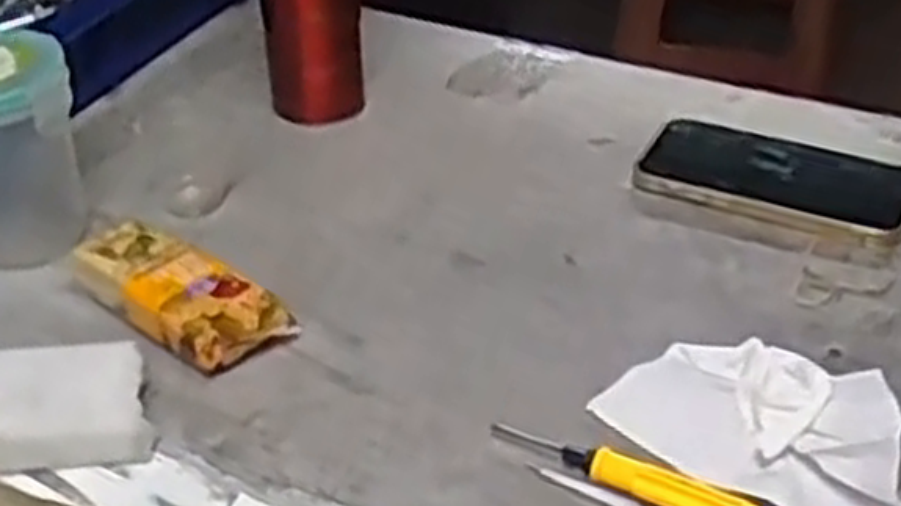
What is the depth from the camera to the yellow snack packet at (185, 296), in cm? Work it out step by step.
Edges: (88, 235), (263, 349)
Physical size across the view ≈ 10.3 cm
Size in the image = √((263 - 88)² + (349 - 235)²) = 209 px
Focal length ≈ 1200 px
Distance from the camera = focal length × physical size / size in the image = 1200 × 10.3 / 209 = 59.1 cm
